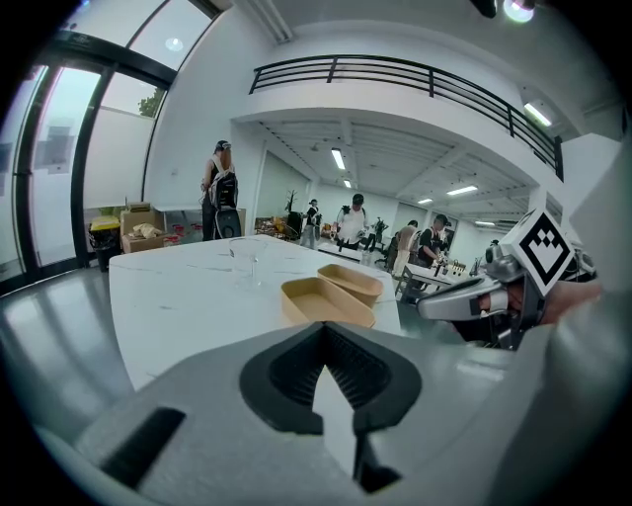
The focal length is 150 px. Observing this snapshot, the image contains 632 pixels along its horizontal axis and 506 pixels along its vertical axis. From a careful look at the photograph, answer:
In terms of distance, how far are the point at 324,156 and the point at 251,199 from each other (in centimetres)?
244.6

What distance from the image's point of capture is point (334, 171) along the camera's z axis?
4.767m

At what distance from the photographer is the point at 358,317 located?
0.873 ft

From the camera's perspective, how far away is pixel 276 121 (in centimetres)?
242.7

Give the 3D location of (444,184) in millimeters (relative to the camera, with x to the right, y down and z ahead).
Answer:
(3554, -1907, 3305)

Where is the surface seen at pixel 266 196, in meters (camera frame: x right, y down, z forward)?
(-1.441, -1.474, 3.732)

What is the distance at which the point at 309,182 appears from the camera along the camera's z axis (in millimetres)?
5282

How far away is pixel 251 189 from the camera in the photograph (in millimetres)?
3119

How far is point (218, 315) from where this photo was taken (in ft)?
0.689

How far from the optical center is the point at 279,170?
3954 millimetres

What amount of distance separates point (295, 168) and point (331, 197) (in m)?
1.580

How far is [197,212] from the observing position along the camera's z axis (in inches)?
69.69

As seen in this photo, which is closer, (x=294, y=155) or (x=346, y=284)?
(x=346, y=284)

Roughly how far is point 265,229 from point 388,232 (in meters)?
4.044

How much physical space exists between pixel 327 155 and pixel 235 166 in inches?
100.02

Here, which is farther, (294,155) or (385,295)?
(294,155)

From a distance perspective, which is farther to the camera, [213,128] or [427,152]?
[427,152]

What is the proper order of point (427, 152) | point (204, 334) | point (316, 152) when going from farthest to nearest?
point (316, 152) → point (427, 152) → point (204, 334)

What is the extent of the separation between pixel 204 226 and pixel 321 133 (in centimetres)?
289.4

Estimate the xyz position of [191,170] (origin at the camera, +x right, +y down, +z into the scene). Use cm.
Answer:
(-202.6, -127.1, 174.1)

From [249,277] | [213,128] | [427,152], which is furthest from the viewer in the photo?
[427,152]

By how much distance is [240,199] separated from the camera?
290.3 centimetres

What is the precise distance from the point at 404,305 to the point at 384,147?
3.099 metres
